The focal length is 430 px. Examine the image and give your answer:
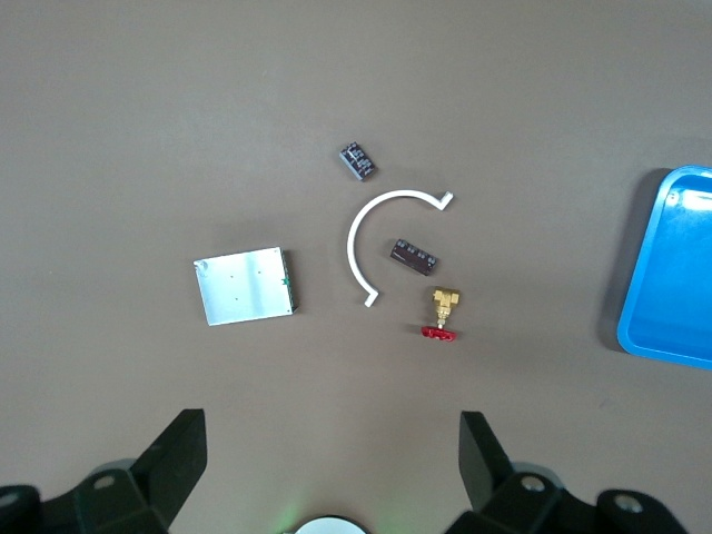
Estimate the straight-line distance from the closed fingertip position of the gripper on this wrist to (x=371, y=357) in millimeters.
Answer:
504

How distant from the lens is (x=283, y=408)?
687mm

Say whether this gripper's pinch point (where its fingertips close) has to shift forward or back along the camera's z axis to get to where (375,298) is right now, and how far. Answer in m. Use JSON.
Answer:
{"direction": "forward", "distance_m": 0.482}

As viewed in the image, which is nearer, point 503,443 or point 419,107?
point 419,107

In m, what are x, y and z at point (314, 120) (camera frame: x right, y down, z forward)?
(-0.064, -0.215, 0.612)

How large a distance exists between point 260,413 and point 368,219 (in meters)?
0.354

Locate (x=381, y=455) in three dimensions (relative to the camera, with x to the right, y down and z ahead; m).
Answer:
(0.034, 0.294, 0.687)

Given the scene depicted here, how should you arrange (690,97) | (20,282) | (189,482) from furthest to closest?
1. (20,282)
2. (690,97)
3. (189,482)

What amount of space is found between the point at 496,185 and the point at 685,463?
515 millimetres

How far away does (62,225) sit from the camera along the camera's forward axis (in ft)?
2.178

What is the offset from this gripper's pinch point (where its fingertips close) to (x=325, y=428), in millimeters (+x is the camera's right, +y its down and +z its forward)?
(-44, 188, 523)

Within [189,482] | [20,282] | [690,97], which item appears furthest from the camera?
[20,282]

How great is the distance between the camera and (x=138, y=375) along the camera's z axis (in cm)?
69.6

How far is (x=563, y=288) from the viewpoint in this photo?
624mm

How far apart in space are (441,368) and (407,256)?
0.608 feet

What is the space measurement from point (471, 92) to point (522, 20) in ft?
0.366

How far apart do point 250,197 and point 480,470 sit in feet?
1.877

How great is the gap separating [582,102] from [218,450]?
759 millimetres

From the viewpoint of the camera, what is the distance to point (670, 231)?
0.597m

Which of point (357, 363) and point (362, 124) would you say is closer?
point (362, 124)

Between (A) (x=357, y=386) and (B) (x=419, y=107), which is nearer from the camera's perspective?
(B) (x=419, y=107)

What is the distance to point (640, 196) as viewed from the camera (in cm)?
59.6

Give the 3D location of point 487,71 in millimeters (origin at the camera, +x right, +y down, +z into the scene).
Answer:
(175, -273, 584)

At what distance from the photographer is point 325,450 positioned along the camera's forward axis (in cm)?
69.3

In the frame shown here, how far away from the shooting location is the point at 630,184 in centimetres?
59.4

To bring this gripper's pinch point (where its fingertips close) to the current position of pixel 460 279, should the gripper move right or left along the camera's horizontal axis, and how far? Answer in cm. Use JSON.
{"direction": "right", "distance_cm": 15.8}

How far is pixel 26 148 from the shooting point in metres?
0.648
